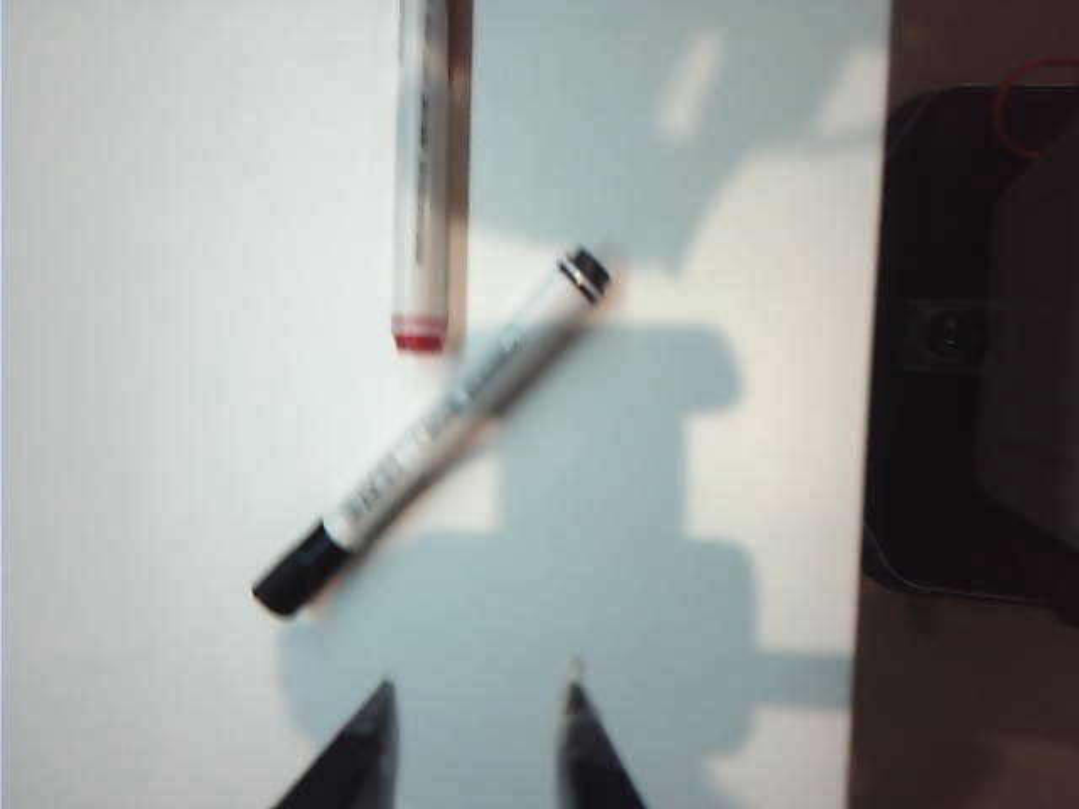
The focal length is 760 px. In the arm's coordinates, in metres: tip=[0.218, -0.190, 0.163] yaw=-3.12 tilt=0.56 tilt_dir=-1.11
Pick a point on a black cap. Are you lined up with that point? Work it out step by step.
Black cap: at (309, 565)
Spot straight below the gripper: (640, 537)
Gap right in the image: about -0.097 m
Gap up in the image: about -0.013 m
Image right, in the arm's axes = (cos(yaw), sin(yaw)) = (cos(-3.12), sin(-3.12)) = (-1.000, -0.022)
Image up, in the arm's axes = (-sin(yaw), cos(yaw)) = (0.022, -1.000)
Move = gap right * image right + gap up * image up = -0.097 * (-1.000, -0.022) + (-0.013) * (0.022, -1.000) = (0.097, 0.015) m
Goal = tip + move = (0.218, -0.190) + (0.097, 0.015) = (0.315, -0.175) m
Distance to move = sqrt(0.097^2 + 0.015^2) = 0.098 m
Lined up (within 0.02 m)? 0.098 >= 0.02, so no
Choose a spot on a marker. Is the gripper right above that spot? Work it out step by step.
Marker: at (563, 299)
Spot straight below the gripper: (640, 537)
Gap right in the image: about -0.022 m
Gap up in the image: about 0.068 m
Image right, in the arm's axes = (cos(yaw), sin(yaw)) = (cos(-3.12), sin(-3.12)) = (-1.000, -0.022)
Image up, in the arm's axes = (-sin(yaw), cos(yaw)) = (0.022, -1.000)
Move = gap right * image right + gap up * image up = -0.022 * (-1.000, -0.022) + 0.068 * (0.022, -1.000) = (0.023, -0.068) m
Goal = tip + move = (0.218, -0.190) + (0.023, -0.068) = (0.241, -0.258) m
Distance to move = sqrt(0.023^2 + (-0.068)^2) = 0.072 m
Lined up (within 0.02 m)? 0.072 >= 0.02, so no
